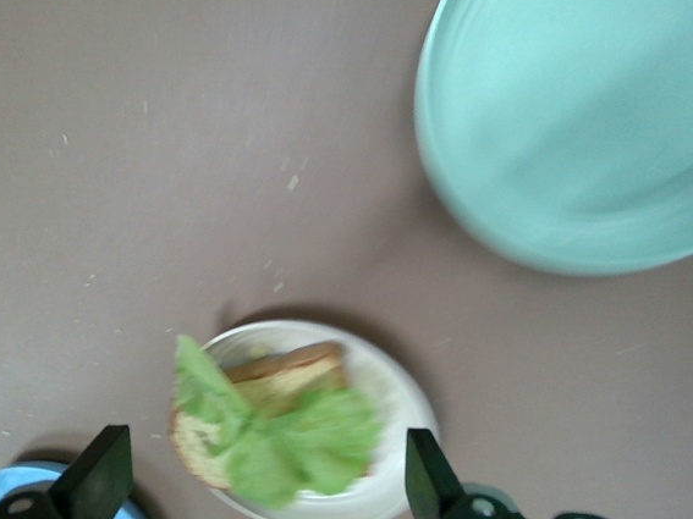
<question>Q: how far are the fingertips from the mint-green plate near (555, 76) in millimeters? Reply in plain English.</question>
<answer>I estimate 235 millimeters.</answer>
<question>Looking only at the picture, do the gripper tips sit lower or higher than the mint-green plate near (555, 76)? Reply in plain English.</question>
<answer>In the picture, the gripper tips appear lower than the mint-green plate near (555, 76).</answer>
